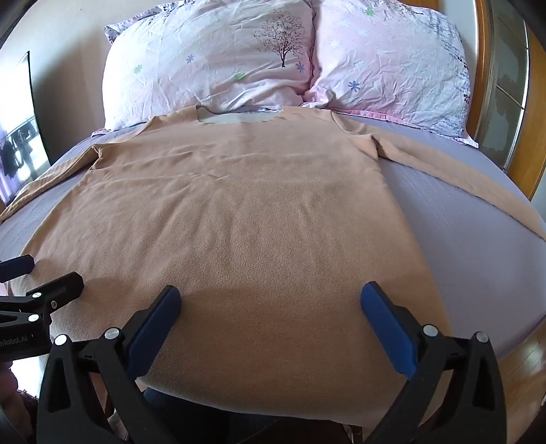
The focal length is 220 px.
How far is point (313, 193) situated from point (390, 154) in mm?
147

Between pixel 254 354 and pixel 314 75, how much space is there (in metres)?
0.522

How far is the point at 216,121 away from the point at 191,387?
1.301 feet

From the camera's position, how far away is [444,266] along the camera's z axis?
5.01 inches

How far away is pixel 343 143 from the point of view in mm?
264

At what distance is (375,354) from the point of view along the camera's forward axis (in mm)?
86

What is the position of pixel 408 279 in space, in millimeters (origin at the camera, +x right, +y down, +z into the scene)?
(86, 36, 114)

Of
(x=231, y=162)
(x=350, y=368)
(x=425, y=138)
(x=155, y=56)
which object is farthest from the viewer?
(x=425, y=138)

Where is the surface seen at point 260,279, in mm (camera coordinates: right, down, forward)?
(-7, 34, 122)

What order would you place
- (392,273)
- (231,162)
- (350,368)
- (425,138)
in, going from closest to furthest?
(350,368) → (392,273) → (231,162) → (425,138)

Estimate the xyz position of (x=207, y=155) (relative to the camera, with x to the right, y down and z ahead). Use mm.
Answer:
(-79, -81, 244)

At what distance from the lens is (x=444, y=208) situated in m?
0.181

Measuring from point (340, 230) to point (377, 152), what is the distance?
154mm

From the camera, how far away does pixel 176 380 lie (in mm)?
76

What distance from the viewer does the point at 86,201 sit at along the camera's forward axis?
0.604ft

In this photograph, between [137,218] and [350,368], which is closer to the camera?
[350,368]

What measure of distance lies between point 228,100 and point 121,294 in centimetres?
41.2

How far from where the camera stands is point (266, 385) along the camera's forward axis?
0.078 meters

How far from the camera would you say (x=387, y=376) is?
7.6 cm

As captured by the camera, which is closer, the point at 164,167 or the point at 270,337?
the point at 270,337

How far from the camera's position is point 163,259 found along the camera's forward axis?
13.1cm

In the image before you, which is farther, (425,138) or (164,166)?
(425,138)

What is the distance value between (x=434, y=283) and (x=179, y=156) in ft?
0.948
